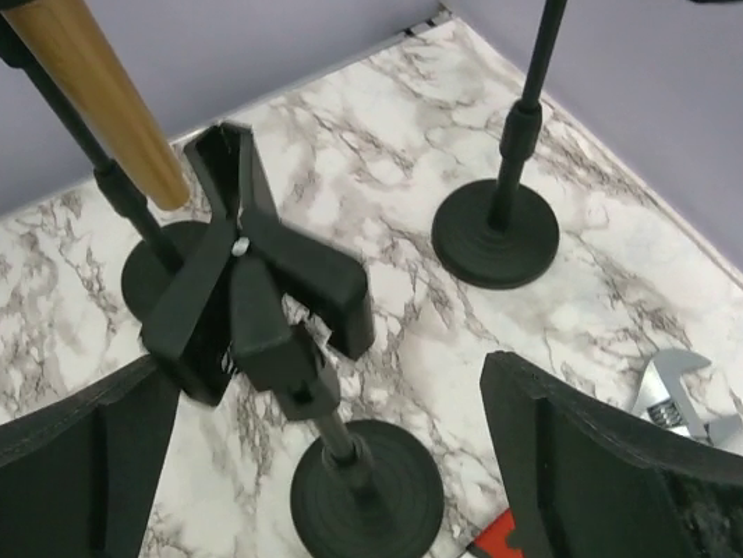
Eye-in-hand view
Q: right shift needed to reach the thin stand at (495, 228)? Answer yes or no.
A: Yes.
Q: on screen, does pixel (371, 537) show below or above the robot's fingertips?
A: Below.
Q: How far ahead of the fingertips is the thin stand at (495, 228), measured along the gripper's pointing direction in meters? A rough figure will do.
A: About 0.26 m.
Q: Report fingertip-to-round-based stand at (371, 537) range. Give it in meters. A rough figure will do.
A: About 0.27 m.
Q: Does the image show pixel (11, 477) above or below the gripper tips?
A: Below.
